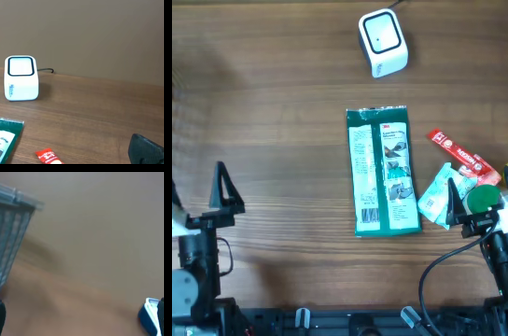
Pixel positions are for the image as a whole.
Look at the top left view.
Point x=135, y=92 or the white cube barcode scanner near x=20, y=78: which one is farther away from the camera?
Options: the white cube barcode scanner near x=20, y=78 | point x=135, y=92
point x=135, y=92

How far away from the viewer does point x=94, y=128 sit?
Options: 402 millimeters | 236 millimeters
402 millimeters

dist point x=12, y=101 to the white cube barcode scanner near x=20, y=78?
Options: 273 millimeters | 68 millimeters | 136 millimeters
68 millimeters

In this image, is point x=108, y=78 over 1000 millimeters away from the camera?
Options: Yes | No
No

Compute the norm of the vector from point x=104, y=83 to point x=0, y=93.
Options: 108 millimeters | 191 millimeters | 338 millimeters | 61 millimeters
338 millimeters

